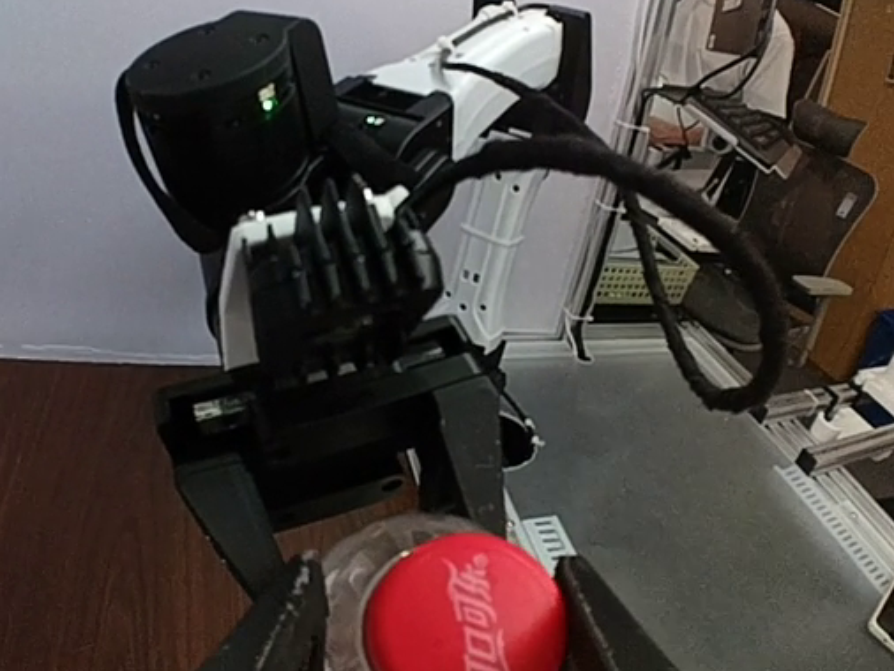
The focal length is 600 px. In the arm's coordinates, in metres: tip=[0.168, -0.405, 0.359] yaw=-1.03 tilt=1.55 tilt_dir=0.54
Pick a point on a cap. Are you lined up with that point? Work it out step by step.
Cap: at (465, 610)
Going straight down, the gripper lands at: (438, 584)
Error right in the picture ≈ 0.002 m
Error up in the picture ≈ -0.014 m
Picture right, in the arm's axes = (cos(yaw), sin(yaw)) = (cos(-1.03), sin(-1.03)) = (0.515, -0.857)
Picture up, in the arm's axes = (-sin(yaw), cos(yaw)) = (0.857, 0.515)
Move = error right × picture right + error up × picture up = 0.002 × (0.515, -0.857) + (-0.014) × (0.857, 0.515) = (-0.011, -0.009) m
Goal = tip + move = (0.168, -0.405) + (-0.011, -0.009) = (0.157, -0.414) m
Distance to move = √((-0.011)² + (-0.009)²) = 0.014 m
Lined up (within 0.02 m)? 0.014 < 0.02, so yes
